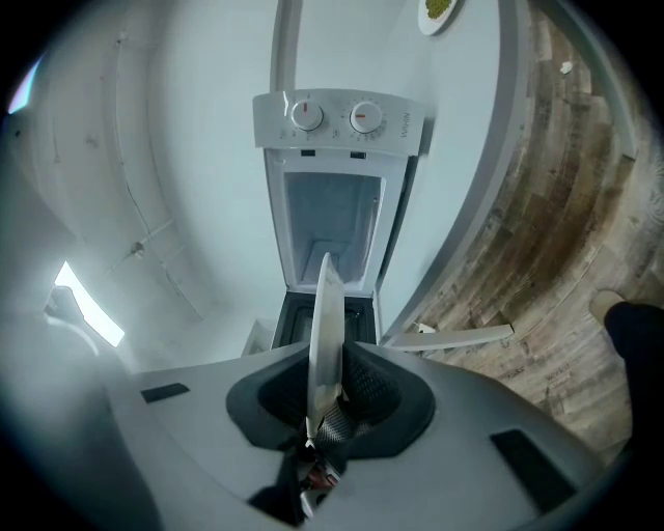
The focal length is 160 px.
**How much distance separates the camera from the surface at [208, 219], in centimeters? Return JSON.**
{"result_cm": 149.9}

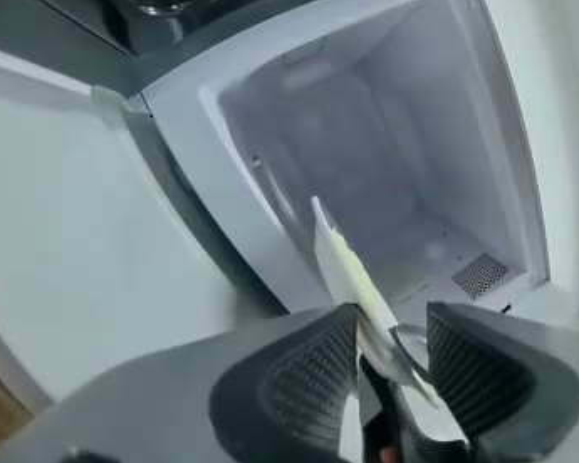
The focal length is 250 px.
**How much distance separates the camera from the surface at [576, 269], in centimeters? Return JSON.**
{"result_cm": 160.5}

